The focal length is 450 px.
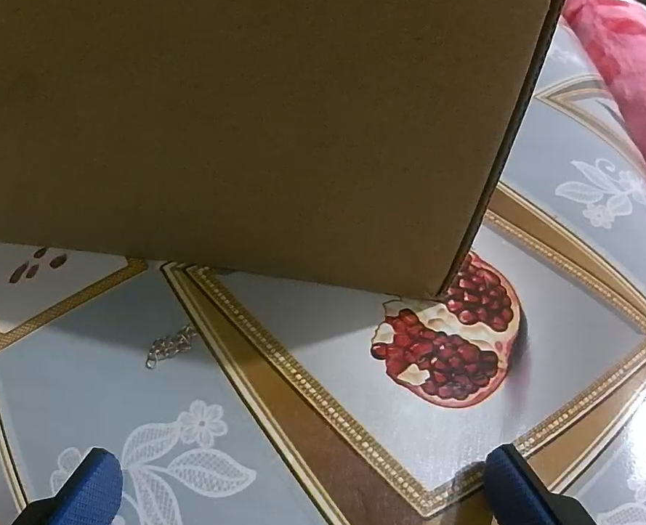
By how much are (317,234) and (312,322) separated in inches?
1.13

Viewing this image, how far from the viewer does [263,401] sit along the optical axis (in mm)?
120

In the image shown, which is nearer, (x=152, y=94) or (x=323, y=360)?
(x=152, y=94)

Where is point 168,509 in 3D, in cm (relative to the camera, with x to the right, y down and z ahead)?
(-4.1, 6.4, 9.9)

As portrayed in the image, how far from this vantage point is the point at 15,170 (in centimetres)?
11.9

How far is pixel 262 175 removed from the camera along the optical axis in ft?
0.37

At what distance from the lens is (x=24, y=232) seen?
0.15 m

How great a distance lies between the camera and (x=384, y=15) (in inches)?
2.88

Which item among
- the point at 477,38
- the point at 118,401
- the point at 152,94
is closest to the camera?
the point at 477,38

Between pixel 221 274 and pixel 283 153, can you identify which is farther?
pixel 221 274

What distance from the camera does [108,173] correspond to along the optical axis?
11.8 centimetres

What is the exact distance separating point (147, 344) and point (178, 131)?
2.65 inches

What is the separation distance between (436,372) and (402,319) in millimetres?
20

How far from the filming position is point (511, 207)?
0.17 meters

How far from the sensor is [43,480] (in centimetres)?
10.0

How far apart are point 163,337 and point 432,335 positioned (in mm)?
85

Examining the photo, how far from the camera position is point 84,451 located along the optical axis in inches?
4.21

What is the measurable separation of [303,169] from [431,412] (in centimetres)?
7.5

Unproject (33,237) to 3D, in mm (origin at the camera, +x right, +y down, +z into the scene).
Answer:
(-114, -14, 151)

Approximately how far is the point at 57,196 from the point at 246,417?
0.311ft

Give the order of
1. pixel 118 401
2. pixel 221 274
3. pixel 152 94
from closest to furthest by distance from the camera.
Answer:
1. pixel 152 94
2. pixel 118 401
3. pixel 221 274

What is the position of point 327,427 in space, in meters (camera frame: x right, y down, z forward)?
(0.001, 0.045, 0.116)
